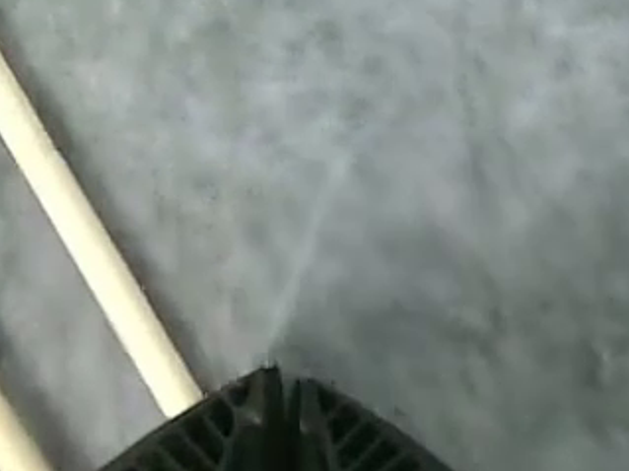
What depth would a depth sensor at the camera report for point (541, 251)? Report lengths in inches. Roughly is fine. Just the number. 5
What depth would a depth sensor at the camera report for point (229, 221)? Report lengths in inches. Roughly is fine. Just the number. 5
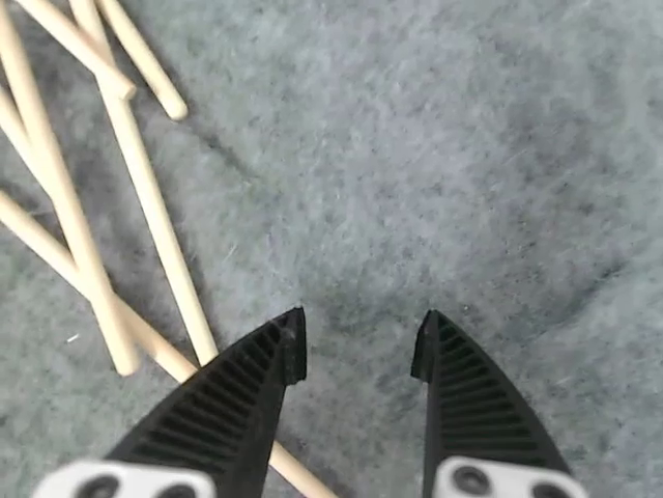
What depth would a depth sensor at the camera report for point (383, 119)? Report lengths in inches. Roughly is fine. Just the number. 6
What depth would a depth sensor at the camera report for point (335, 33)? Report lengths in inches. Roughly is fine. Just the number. 6
